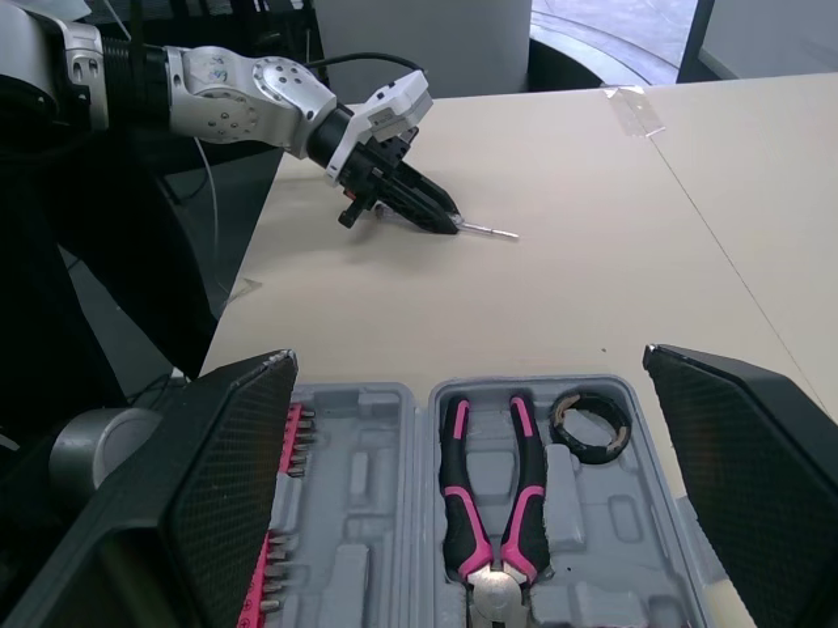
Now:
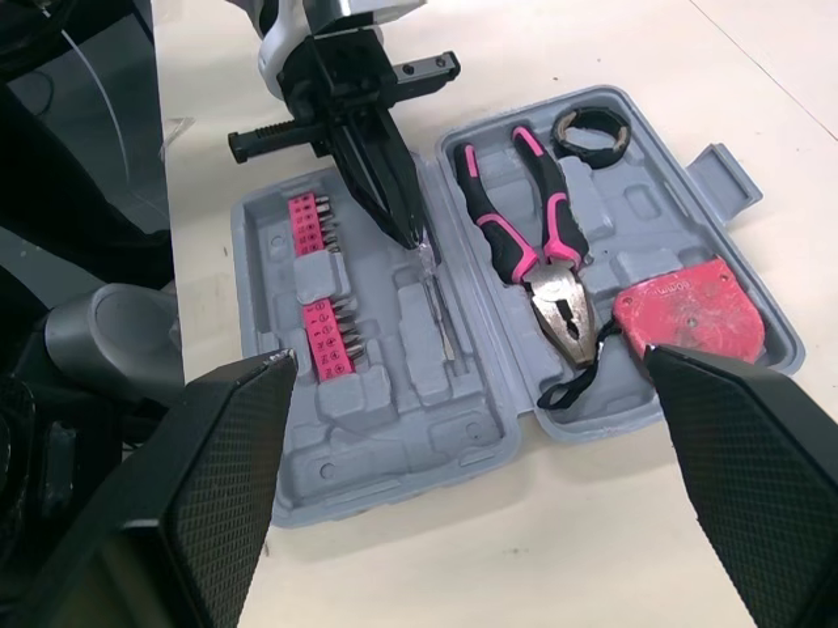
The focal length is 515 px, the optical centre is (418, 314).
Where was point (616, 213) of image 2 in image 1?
[592, 525]
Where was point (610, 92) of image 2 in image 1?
[619, 384]
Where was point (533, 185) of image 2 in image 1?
[517, 461]
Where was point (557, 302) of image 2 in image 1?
[493, 623]
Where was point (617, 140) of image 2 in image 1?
[614, 439]
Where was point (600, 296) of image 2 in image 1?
[547, 626]
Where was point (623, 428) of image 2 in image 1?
out of view
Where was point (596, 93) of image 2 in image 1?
[605, 381]
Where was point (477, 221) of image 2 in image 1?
[443, 490]
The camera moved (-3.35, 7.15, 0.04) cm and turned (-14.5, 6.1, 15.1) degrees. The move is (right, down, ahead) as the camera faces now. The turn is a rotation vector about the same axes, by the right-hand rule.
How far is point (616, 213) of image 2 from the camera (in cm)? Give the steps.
Same point in image 1: (592, 525)
Lens distortion: small
Without the rotation = (592, 525) rotated by (14.5, -6.1, -15.1) degrees = (553, 341)
Disparity in y = 341 - 213 = 128 px
Pixels from centre = 341 - 314 = 27 px
Depth = (focal length * move down - pixels from centre * move ahead) / disparity = (515 * 7.15 - 27 * 0.04) / 128 = (3682.25 - 1.08) / 128 = 3681.17 / 128 = 28.8 cm
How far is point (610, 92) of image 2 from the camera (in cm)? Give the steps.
Same point in image 1: (619, 384)
Lens distortion: small
Without the rotation = (619, 384) rotated by (14.5, -6.1, -15.1) degrees = (554, 208)
Disparity in y = 208 - 92 = 116 px
Pixels from centre = 208 - 314 = -106 px
Depth = (focal length * move down - pixels from centre * move ahead) / disparity = (515 * 7.15 - (-106) * 0.04) / 116 = (3682.25 - (-4.24)) / 116 = 3686.49 / 116 = 31.8 cm
